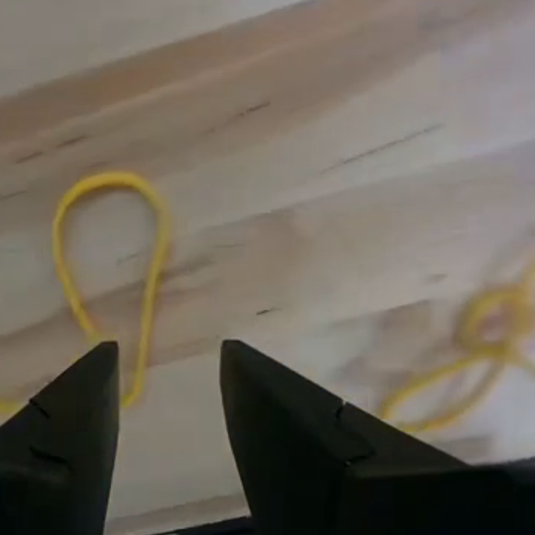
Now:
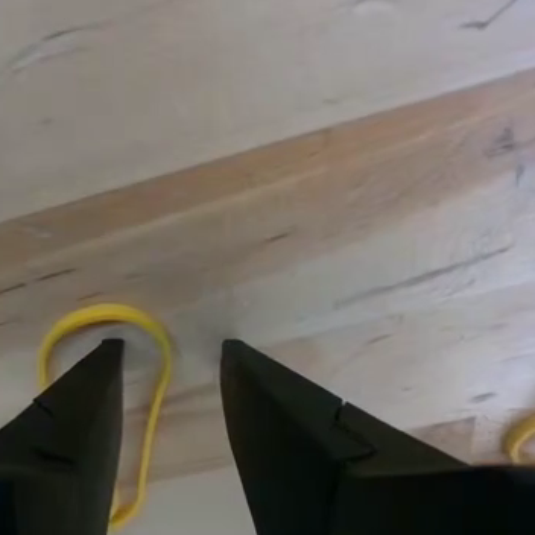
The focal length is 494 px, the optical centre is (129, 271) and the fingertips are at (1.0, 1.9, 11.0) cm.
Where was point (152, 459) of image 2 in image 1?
[150, 340]
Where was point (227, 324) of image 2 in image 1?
[215, 194]
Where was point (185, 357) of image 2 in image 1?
[180, 228]
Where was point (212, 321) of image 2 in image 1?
[202, 190]
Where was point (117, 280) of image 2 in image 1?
[123, 146]
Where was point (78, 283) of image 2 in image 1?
[89, 150]
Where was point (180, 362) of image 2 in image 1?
[175, 234]
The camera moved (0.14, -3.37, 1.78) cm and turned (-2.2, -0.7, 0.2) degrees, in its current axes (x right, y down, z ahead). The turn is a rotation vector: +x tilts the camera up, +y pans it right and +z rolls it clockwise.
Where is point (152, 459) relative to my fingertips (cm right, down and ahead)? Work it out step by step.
In image 1: (150, 340)
Lens distortion: small
Without the rotation = (150, 340) rotated by (2.2, 0.7, -0.2) degrees = (156, 321)
Parallax in y = 321 − 459 = -138 px
Pixels from centre = 321 − 271 = 50 px
Depth = (focal length × move down − pixels from centre × move ahead) / parallax = (494 × (-3.37) − 50 × 1.78) / (-138) = (-1664.78 − 89) / (-138) = -1753.78 / (-138) = 12.7 cm
Right of the camera = (x − centre x) × depth / focal length = (152 − 129) × 12.7 / 494 = 0.6 cm
Down from the camera = (y − centre y) × depth / focal length = (459 − 271) × 12.7 / 494 = 4.8 cm
Offset = (right, down, depth) − fingertips = (0.6, 4.8, 12.7) − (1.0, 1.9, 11.0) = (-0.4, 2.9, 1.7) cm
Between the fingers? no
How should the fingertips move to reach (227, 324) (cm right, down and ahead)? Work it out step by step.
In image 1: (215, 194)
Lens distortion: small
Without the rotation = (215, 194) rotated by (2.2, 0.7, -0.2) degrees = (222, 174)
Parallax in y = 174 − 324 = -150 px
Pixels from centre = 174 − 271 = -97 px
Depth = (focal length × move down − pixels from centre × move ahead) / parallax = (494 × (-3.37) − (-97) × 1.78) / (-150) = (-1664.78 − (-172.66)) / (-150) = -1492.12 / (-150) = 9.9 cm
Right of the camera = (x − centre x) × depth / focal length = (227 − 129) × 9.9 / 494 = 2.0 cm
Down from the camera = (y − centre y) × depth / focal length = (324 − 271) × 9.9 / 494 = 1.1 cm
Offset = (right, down, depth) − fingertips = (2.0, 1.1, 9.9) − (1.0, 1.9, 11.0) = (1.0, -0.8, -1.1) cm
Between the fingers? maybe
